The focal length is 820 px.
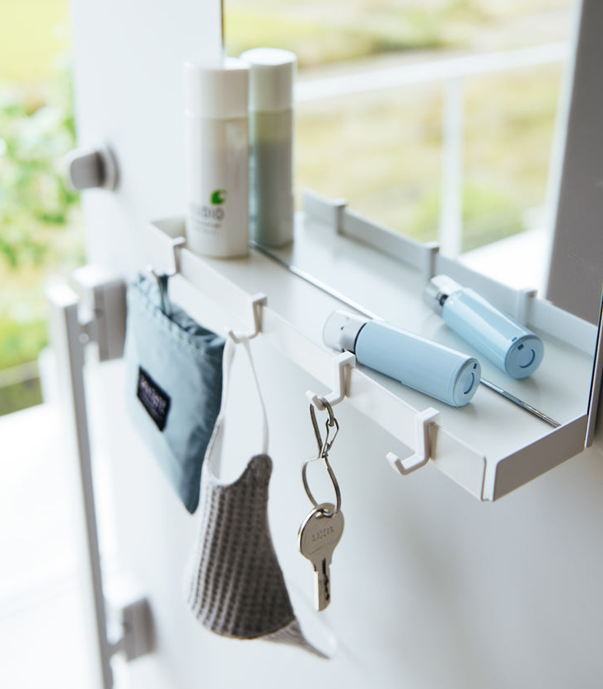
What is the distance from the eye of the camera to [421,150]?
56cm

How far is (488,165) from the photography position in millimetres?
506

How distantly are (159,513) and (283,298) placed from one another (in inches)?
20.0

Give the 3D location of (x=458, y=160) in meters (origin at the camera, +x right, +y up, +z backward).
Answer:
(0.10, 0.12, -0.53)

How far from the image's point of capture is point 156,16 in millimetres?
722

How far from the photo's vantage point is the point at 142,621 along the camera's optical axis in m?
1.11

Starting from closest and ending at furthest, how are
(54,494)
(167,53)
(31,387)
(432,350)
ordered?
(432,350)
(167,53)
(54,494)
(31,387)

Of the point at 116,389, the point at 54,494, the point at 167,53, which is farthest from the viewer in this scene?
the point at 54,494

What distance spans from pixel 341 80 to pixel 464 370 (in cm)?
27

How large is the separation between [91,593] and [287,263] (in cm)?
56

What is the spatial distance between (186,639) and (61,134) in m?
1.48

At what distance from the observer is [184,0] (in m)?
0.68

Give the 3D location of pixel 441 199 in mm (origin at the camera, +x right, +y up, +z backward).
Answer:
(92, 96, -544)

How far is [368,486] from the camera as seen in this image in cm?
64

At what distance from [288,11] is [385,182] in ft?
0.52

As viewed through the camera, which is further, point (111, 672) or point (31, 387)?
point (31, 387)

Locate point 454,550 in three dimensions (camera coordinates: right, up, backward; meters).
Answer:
(0.11, -0.14, -0.57)

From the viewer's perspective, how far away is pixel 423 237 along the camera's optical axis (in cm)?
57

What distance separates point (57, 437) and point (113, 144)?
1.32 meters

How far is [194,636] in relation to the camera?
0.98 meters

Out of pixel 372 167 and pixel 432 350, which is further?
pixel 372 167

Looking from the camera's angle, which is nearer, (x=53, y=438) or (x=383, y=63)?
(x=383, y=63)

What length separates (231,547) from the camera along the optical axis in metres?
0.63
